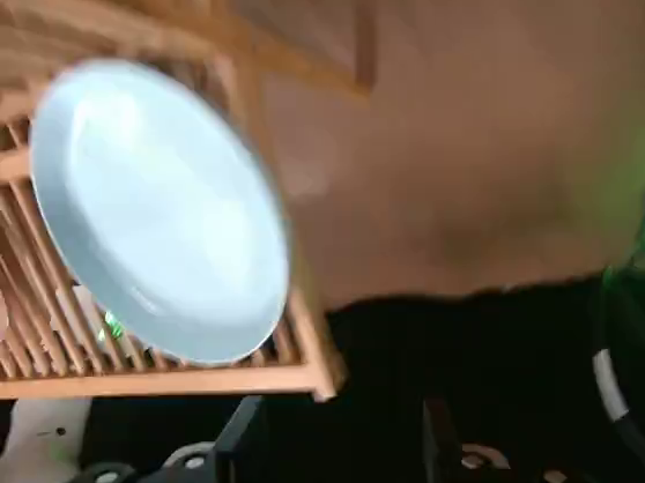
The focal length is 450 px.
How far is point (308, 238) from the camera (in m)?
0.636
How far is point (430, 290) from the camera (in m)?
0.755
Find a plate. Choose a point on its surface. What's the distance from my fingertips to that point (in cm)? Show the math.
Where the fingertips would meet: pixel (346, 415), depth ≈ 15.6 cm
Plate: pixel (160, 207), depth ≈ 26.8 cm
Forward = object depth - fingertip depth = 26.8 - 15.6 = 11.2 cm
Right of the fingertips ≈ -11.8 cm
Down from the fingertips ≈ -8.5 cm
Distance = √(forward² + right² + down²) = √(11.2² + (-11.8)² + (-8.5)²) = 18.4 cm
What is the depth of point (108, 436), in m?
0.801
